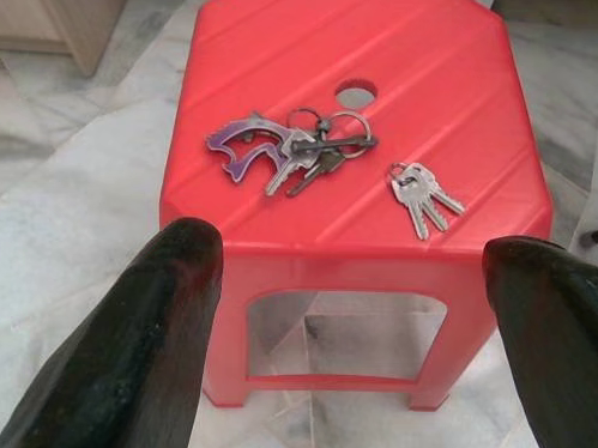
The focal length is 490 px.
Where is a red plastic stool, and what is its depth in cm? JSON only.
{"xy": [276, 47], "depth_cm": 37.8}
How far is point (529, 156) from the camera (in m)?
0.335
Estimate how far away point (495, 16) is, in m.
0.406
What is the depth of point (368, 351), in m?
0.705
